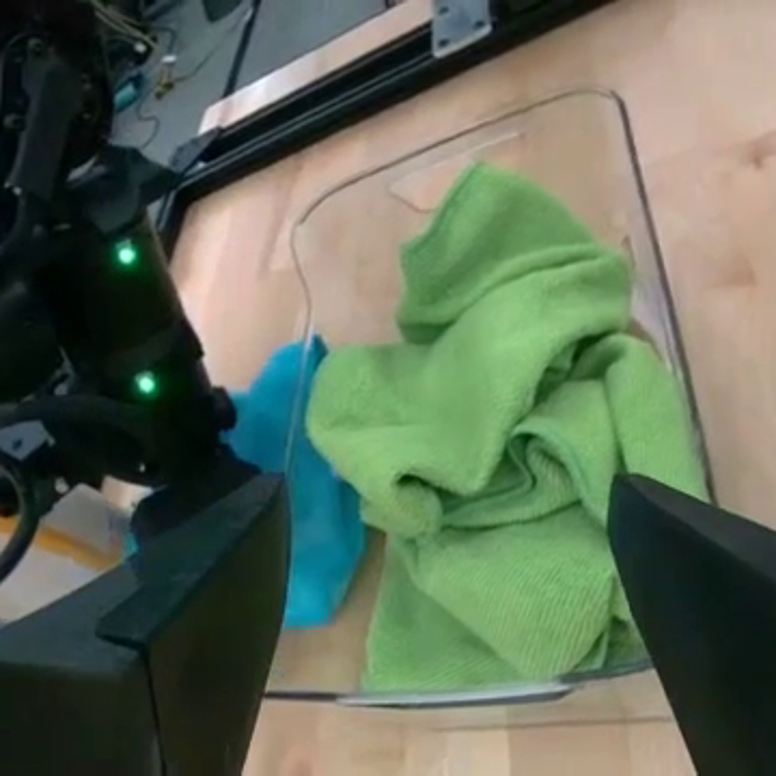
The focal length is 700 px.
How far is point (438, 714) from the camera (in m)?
0.303
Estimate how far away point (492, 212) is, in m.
0.333
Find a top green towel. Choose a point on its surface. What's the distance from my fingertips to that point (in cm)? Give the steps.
Where the fingertips would meet: at (459, 517), depth ~ 11.0 cm
Top green towel: at (481, 421), depth ~ 27.5 cm
Ahead = object depth - fingertip depth = 27.5 - 11.0 = 16.5 cm
Right of the fingertips ~ 2.4 cm
Down from the fingertips ~ -0.9 cm
Straight-line distance = sqrt(ahead**2 + right**2 + down**2) = sqrt(16.5**2 + 2.4**2 + (-0.9)**2) = 16.7 cm
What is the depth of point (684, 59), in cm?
45.2
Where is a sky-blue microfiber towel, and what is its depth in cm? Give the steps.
Pixel: (270, 406)
Edges: (269, 360), (326, 624)
Span in pixels = sqrt((326 - 269)**2 + (624 - 360)**2) = 270 px
Actual span ~ 15.3 cm
Depth = focal length * actual span / span in pixels = 700 * 15.3 / 270 = 39.7 cm
